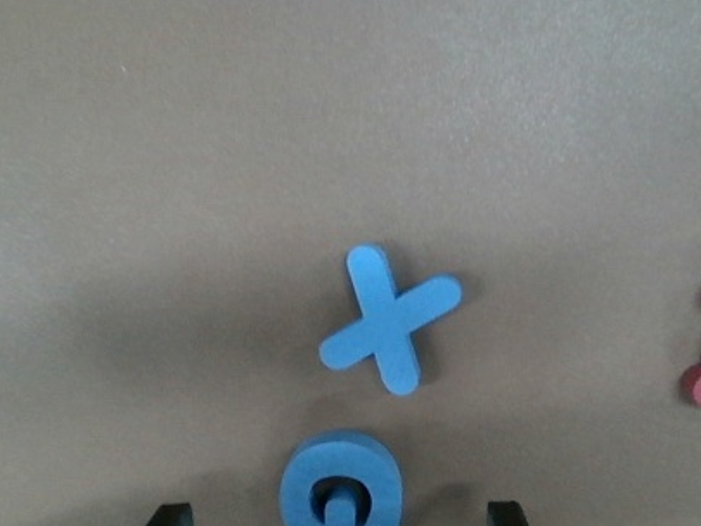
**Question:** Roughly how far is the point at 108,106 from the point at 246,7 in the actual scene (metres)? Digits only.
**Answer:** 0.042

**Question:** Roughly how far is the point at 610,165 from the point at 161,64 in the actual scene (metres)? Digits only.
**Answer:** 0.111

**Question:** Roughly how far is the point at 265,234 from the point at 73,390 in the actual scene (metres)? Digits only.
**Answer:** 0.067

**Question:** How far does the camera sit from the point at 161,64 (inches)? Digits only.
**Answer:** 6.6

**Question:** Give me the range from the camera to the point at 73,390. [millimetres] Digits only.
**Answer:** 180

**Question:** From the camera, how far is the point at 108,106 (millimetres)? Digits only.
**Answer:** 171

